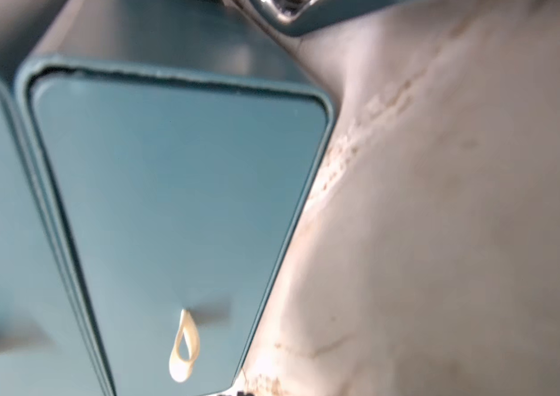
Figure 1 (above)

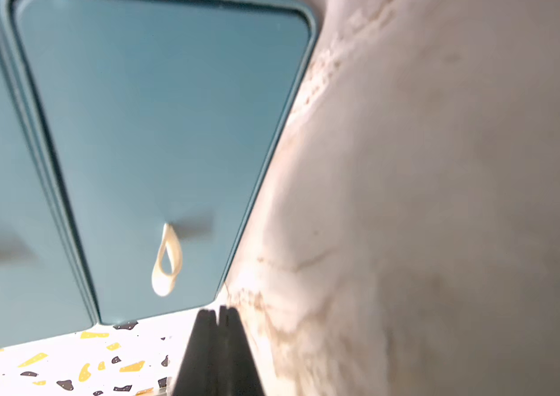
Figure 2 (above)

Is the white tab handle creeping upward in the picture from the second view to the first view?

no

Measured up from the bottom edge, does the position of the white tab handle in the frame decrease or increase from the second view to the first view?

decrease

